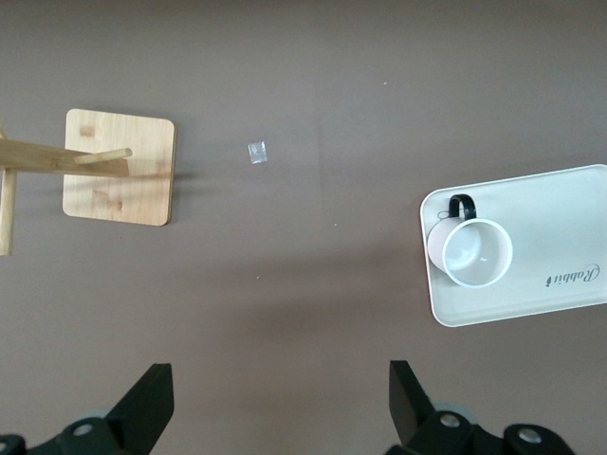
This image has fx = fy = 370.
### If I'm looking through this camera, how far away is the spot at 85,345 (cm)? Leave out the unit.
58.4

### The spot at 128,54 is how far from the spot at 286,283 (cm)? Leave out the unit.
41.5

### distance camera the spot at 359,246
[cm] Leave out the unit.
57.0

